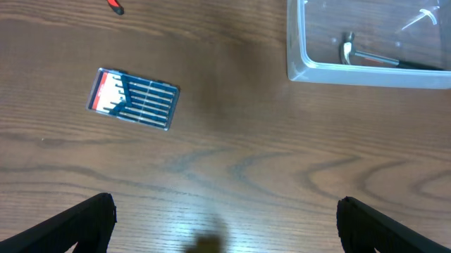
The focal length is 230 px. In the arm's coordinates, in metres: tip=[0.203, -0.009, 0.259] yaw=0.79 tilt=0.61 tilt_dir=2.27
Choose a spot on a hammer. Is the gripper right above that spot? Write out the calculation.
Hammer: pixel (348, 51)
Going straight down, the gripper lands at: (214, 173)
Gap right in the image ≈ 0.225 m
Gap up in the image ≈ 0.209 m
Image right, in the arm's axes = (cos(yaw), sin(yaw)) = (cos(0.79), sin(0.79)) = (0.704, 0.710)
Image up, in the arm's axes = (-sin(yaw), cos(yaw)) = (-0.710, 0.704)
Move = gap right · image right + gap up · image up = 0.225 · (0.704, 0.710) + 0.209 · (-0.710, 0.704) = (0.010, 0.307) m
New position = tip + move = (0.203, -0.009) + (0.010, 0.307) = (0.213, 0.298) m
Length of the move = √(0.010² + 0.307²) = 0.307 m
Lined up (within 0.02 m)? 0.307 ≥ 0.02, so no
